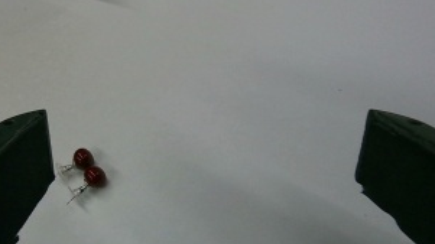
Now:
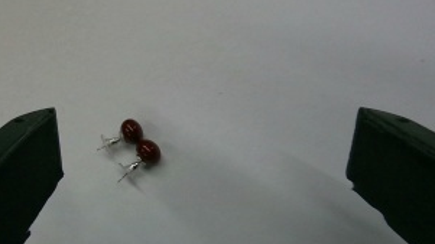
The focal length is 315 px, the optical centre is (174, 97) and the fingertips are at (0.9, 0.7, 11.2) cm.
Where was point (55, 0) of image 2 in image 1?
[36, 46]
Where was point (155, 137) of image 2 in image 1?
[105, 163]
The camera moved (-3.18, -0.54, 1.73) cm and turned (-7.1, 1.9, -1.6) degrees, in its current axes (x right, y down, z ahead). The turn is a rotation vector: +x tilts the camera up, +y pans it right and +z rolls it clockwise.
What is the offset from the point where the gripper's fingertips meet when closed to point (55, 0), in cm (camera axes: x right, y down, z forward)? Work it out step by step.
In image 1: (36, 46)
Lens distortion: small
Corrected for the turn = (36, 46) rotated by (7.1, -1.9, 1.6) degrees = (21, 0)
Shift in x = 21 − 55 = -34 px
Pixels from centre = 21 − 174 = -153 px
Depth = (focal length × move right − pixels from centre × move ahead) ÷ shift = (315 × (-3.18) − (-153) × 1.73) ÷ (-34) = (-1001.7 − (-264.69)) ÷ (-34) = -737.01 ÷ (-34) = 21.7 cm
Right of the camera = (x − centre x) × depth ÷ focal length = (55 − 174) × 21.7 ÷ 315 = -8.2 cm
Down from the camera = (y − centre y) × depth ÷ focal length = (0 − 97) × 21.7 ÷ 315 = -6.7 cm
Offset = (right, down, depth) − fingertips = (-8.2, -6.7, 21.7) − (0.9, 0.7, 11.2) = (-9.1, -7.4, 10.5) cm
Would closing now pinch that exact spot? no
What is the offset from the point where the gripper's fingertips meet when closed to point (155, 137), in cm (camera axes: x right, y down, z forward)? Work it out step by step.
In image 1: (105, 163)
Lens distortion: small
Corrected for the turn = (105, 163) rotated by (7.1, -1.9, 1.6) degrees = (94, 121)
Shift in x = 94 − 155 = -61 px
Pixels from centre = 94 − 174 = -80 px
Depth = (focal length × move right − pixels from centre × move ahead) ÷ shift = (315 × (-3.18) − (-80) × 1.73) ÷ (-61) = (-1001.7 − (-138.4)) ÷ (-61) = -863.3 ÷ (-61) = 14.2 cm
Right of the camera = (x − centre x) × depth ÷ focal length = (155 − 174) × 14.2 ÷ 315 = -0.9 cm
Down from the camera = (y − centre y) × depth ÷ focal length = (137 − 97) × 14.2 ÷ 315 = 1.8 cm
Offset = (right, down, depth) − fingertips = (-0.9, 1.8, 14.2) − (0.9, 0.7, 11.2) = (-1.8, 1.1, 3.0) cm
Would closing now pinch that exact spot? no
